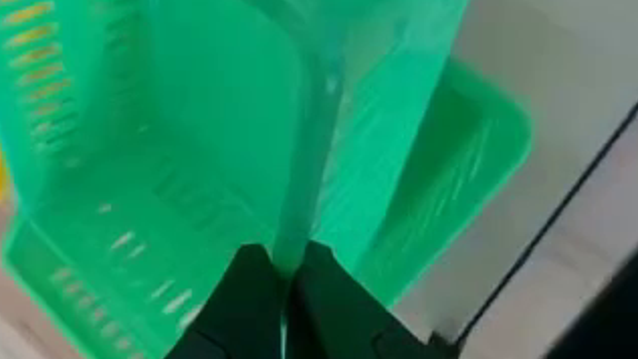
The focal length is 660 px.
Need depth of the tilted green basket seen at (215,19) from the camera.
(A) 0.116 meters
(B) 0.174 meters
B
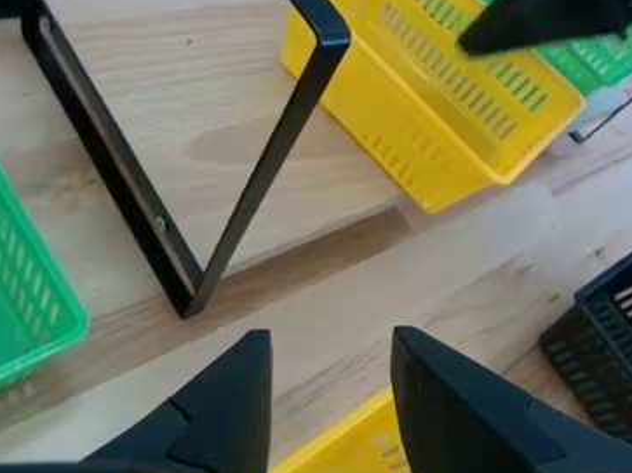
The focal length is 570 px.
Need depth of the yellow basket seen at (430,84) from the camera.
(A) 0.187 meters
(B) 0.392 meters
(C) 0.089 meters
B
